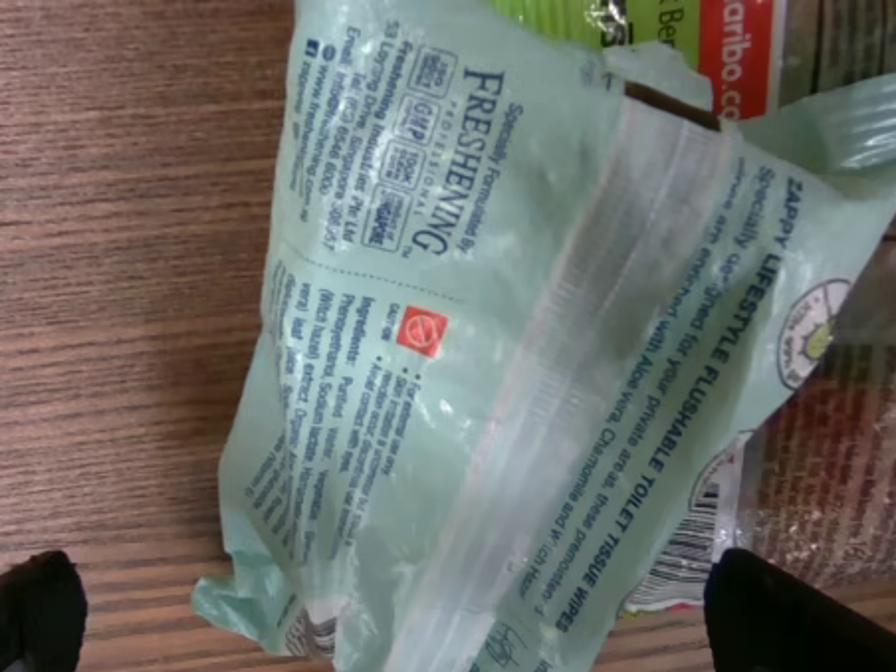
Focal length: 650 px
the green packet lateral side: right
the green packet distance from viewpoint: 7.0 cm
